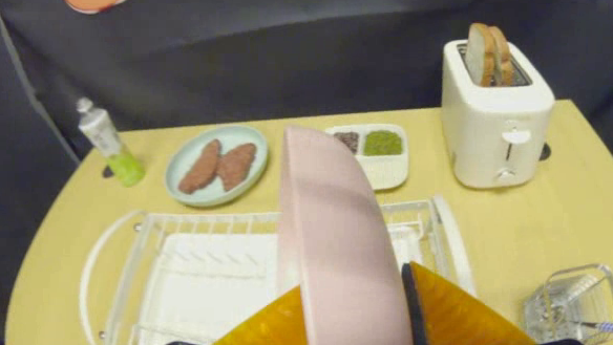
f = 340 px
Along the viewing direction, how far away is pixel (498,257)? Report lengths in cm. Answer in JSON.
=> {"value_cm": 37.0}
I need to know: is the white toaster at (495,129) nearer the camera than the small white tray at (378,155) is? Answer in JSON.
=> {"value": true}
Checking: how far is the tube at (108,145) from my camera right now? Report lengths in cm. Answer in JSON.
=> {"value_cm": 57.2}
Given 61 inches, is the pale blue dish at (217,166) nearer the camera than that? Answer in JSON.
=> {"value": true}
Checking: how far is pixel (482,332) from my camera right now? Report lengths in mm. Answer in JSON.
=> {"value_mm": 81}
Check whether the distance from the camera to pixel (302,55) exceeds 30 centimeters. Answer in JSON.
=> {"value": true}
